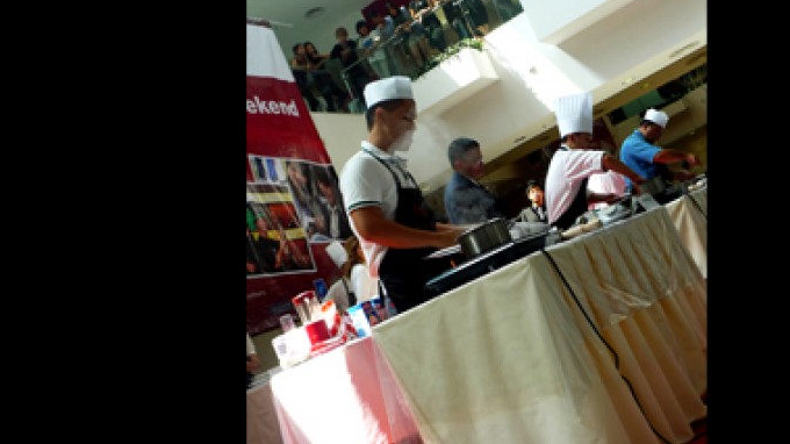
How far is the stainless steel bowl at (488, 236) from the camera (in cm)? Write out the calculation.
Edges: (460, 247), (509, 227)
True size: about 13.9 cm
Apparent size = sqrt((509 - 460)^2 + (247 - 227)^2) = 53 px
Focal length: about 780 px
Distance from the camera = focal length * true size / apparent size = 780 * 13.9 / 53 = 204.6 cm
